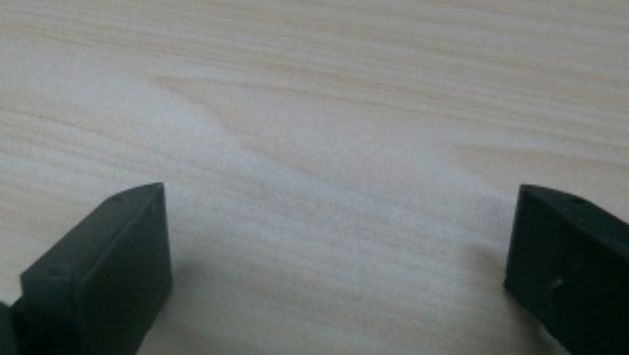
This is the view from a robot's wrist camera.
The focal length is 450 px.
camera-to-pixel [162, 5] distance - 148 millimeters
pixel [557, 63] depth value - 139 millimeters
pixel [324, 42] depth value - 141 millimeters
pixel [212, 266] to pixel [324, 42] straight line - 77 millimeters
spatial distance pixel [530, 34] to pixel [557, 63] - 13 millimeters
